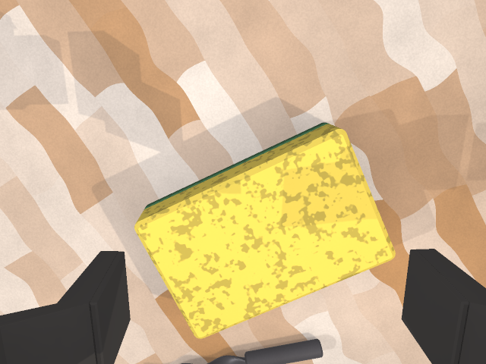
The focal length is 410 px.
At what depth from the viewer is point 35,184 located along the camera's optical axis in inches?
7.23

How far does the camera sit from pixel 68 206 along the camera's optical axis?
18.7cm

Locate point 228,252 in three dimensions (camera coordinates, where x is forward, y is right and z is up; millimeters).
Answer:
(167, -6, -29)

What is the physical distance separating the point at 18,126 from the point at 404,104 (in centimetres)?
17.1

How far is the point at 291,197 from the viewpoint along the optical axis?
0.16 meters

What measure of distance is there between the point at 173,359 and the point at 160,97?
0.433 feet

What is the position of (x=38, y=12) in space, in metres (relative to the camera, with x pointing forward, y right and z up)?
(0.166, -0.085, 0.071)

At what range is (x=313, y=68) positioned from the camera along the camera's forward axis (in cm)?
17.7

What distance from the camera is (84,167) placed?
18.3 cm

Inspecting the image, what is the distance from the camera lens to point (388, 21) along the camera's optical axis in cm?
17.4

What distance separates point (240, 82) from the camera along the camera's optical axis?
0.581 ft

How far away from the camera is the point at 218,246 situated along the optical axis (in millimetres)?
166

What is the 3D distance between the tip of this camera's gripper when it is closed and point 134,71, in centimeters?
11.1

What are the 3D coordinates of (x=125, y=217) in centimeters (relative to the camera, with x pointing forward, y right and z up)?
(18.9, -5.5, -1.7)

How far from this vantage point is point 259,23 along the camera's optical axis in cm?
17.2

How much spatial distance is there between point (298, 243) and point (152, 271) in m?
0.07

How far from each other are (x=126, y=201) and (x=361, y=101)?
0.11 m

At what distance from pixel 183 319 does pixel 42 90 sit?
12.7 cm

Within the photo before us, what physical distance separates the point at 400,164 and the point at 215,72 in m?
0.09
